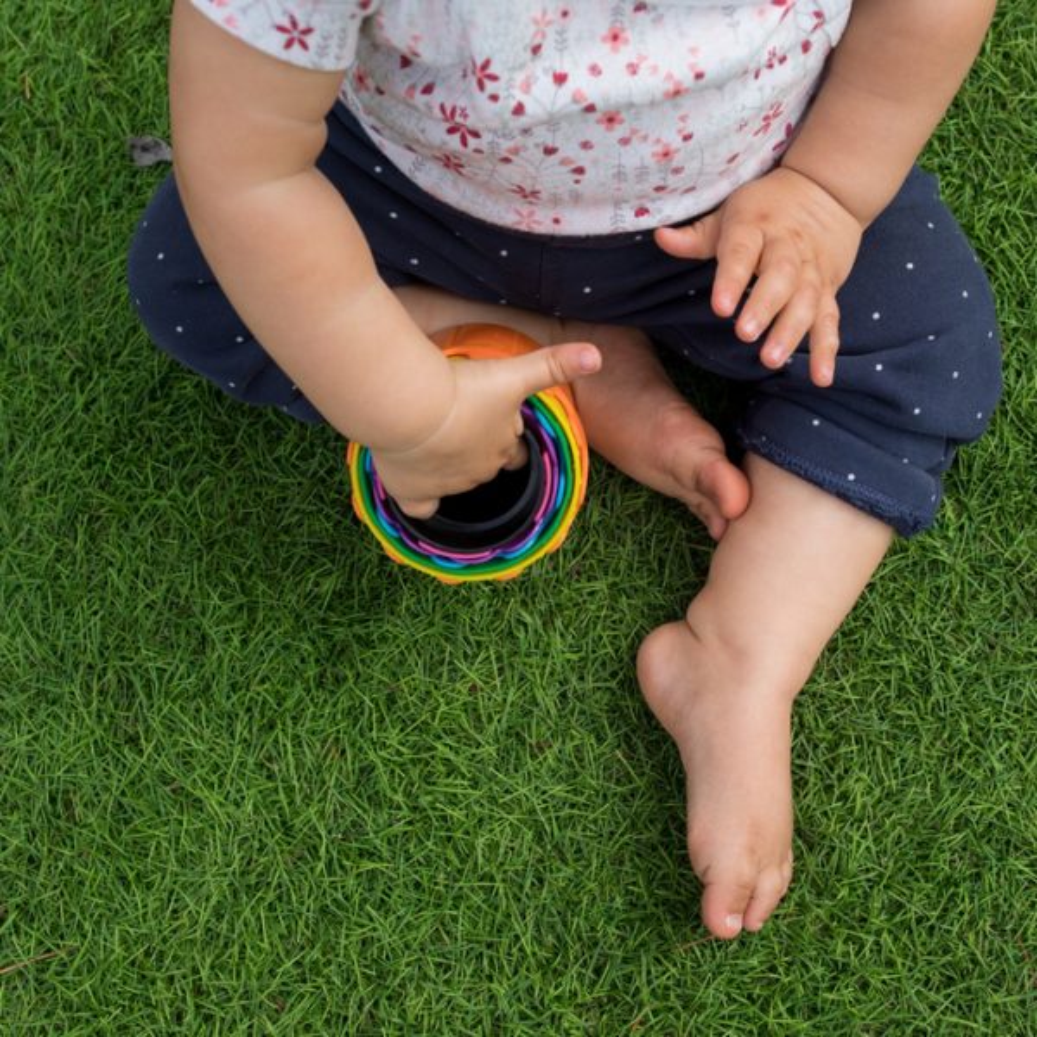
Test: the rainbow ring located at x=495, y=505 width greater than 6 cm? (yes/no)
Yes.

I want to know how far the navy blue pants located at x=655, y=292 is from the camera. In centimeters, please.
73 cm.

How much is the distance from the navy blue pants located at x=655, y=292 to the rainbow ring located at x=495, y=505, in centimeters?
10 cm.

